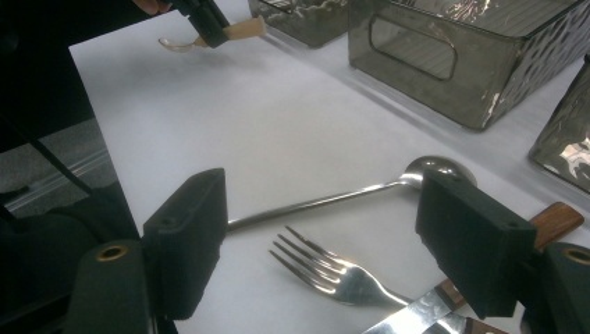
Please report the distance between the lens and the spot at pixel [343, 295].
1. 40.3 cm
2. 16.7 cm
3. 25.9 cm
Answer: 2. 16.7 cm
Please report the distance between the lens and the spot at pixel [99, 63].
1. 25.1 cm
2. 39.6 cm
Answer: 2. 39.6 cm
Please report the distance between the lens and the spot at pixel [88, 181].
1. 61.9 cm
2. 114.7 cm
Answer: 2. 114.7 cm
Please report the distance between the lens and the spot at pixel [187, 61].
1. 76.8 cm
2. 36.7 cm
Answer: 2. 36.7 cm
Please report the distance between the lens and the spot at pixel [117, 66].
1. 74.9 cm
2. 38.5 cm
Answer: 2. 38.5 cm
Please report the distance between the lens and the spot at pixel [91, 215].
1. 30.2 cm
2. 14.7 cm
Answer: 1. 30.2 cm
